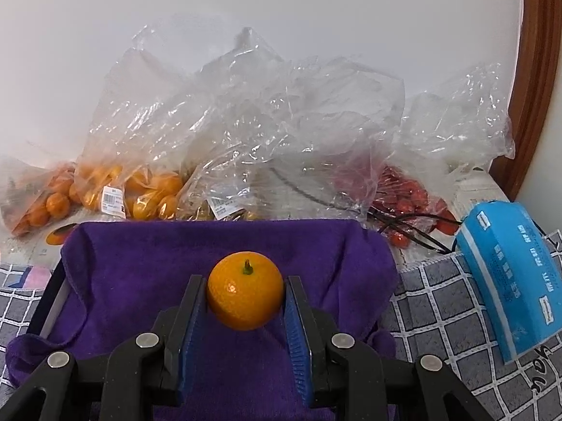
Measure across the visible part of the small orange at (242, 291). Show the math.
Physical size ≈ 2.8 cm
Opposite edges: (207, 291), (283, 291)
Apparent size = 283 - 207 = 76 px
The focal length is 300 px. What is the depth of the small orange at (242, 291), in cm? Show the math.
Distance from the camera = focal length × physical size / apparent size = 300 × 2.8 / 76 = 11.1 cm
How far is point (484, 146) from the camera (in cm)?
28.2
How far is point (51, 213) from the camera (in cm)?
39.1
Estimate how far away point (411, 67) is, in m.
0.33
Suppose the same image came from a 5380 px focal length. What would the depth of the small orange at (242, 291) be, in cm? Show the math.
Distance from the camera = focal length × physical size / apparent size = 5380 × 2.8 / 76 = 198.2 cm
